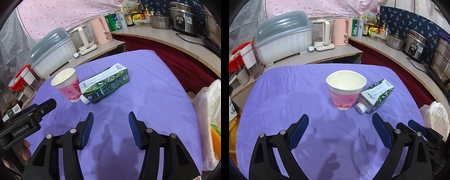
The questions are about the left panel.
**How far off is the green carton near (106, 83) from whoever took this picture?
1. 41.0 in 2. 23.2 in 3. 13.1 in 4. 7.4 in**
4

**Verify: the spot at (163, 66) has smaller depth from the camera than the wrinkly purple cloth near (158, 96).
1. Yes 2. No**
2

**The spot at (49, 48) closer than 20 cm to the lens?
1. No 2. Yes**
1

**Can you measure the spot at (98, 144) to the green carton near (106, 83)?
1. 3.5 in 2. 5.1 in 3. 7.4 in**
2

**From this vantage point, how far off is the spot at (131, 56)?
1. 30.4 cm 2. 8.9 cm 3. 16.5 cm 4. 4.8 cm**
1

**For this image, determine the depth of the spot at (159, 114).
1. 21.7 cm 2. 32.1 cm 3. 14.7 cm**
3

